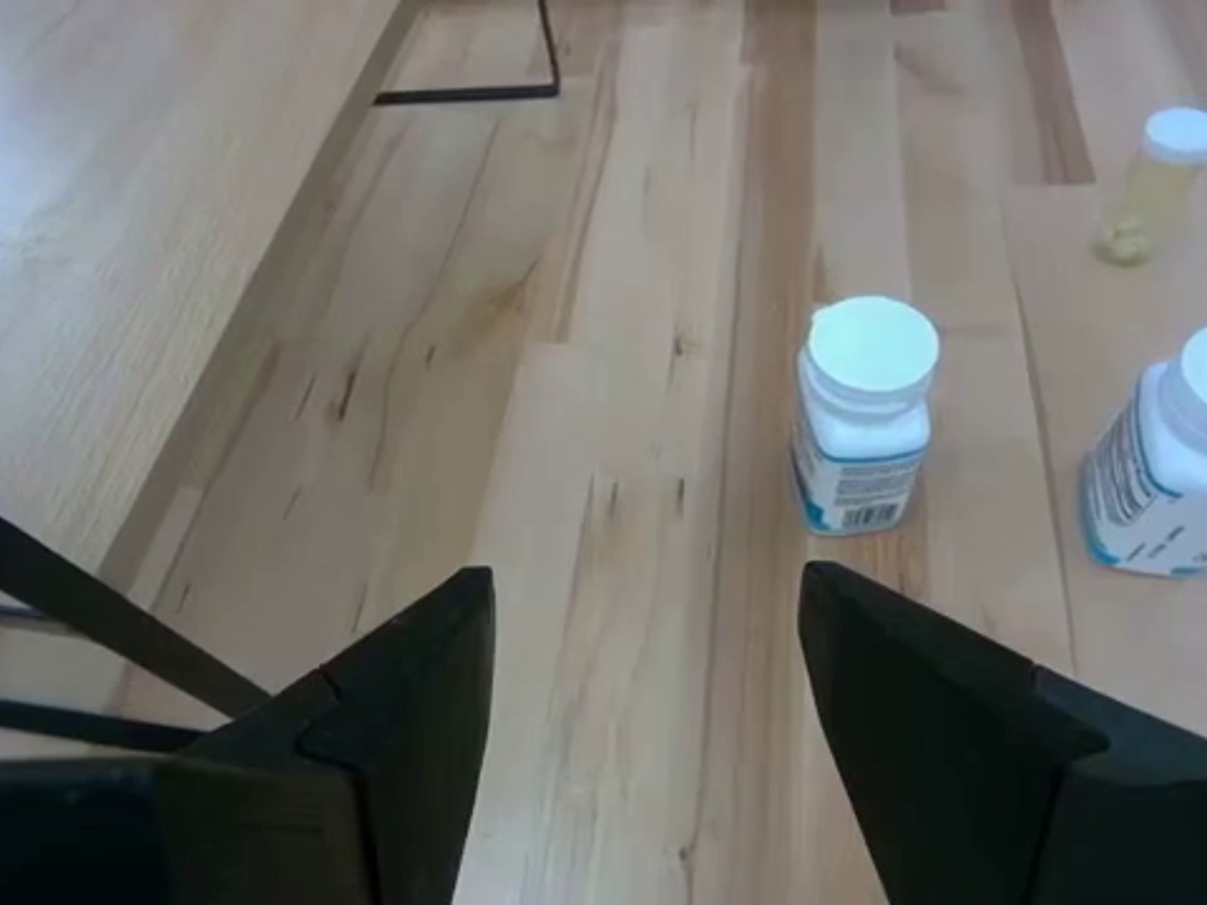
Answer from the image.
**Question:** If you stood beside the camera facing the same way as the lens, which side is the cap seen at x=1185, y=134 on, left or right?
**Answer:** right

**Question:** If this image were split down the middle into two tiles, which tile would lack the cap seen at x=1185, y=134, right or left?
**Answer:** left

